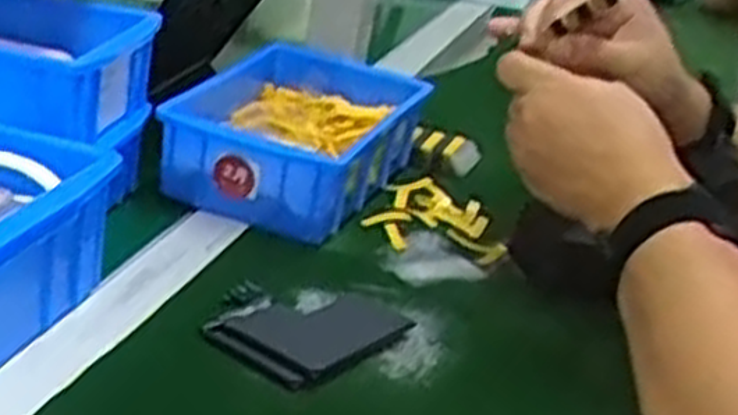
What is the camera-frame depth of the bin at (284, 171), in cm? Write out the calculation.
Opposite edges: (159, 105), (391, 177)
True size parallel to the image plane ≈ 17.4 cm
Apparent size = √((391 − 159)² + (177 − 105)²) = 243 px
Focal length ≈ 1120 px
Distance from the camera = focal length × true size ÷ apparent size = 1120 × 17.4 ÷ 243 = 80.2 cm
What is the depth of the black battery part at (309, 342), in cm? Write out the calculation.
Opposite edges: (219, 346), (412, 320)
True size parallel to the image plane ≈ 11.0 cm
Apparent size = √((412 − 219)² + (346 − 320)²) = 195 px
Distance from the camera = focal length × true size ÷ apparent size = 1120 × 11.0 ÷ 195 = 63.2 cm
